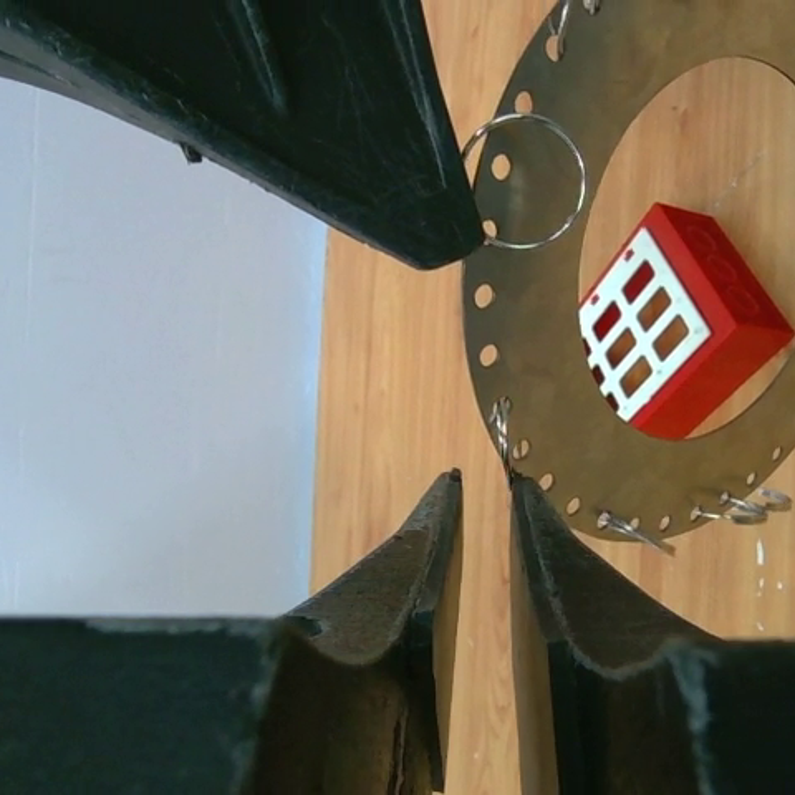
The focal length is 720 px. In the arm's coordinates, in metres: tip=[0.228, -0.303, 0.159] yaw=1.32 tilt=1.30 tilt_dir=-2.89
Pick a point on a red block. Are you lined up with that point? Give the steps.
Red block: at (683, 323)
Spot straight below the gripper: (645, 489)
Gap right in the picture ≈ -0.048 m, after correcting for the viewing angle (in raw pixels, the point is right of the landing spot)
Gap up in the picture ≈ 0.057 m
Picture right, in the arm's axes = (cos(yaw), sin(yaw)) = (cos(1.32), sin(1.32)) = (0.248, 0.969)
Picture up, in the arm's axes = (-sin(yaw), cos(yaw)) = (-0.969, 0.248)
Move = gap right × picture right + gap up × picture up = -0.048 × (0.248, 0.969) + 0.057 × (-0.969, 0.248) = (-0.067, -0.032) m
Goal = tip + move = (0.228, -0.303) + (-0.067, -0.032) = (0.161, -0.335) m
Distance to move = √((-0.067)² + (-0.032)²) = 0.074 m
Lined up (within 0.02 m)? 0.074 ≥ 0.02, so no
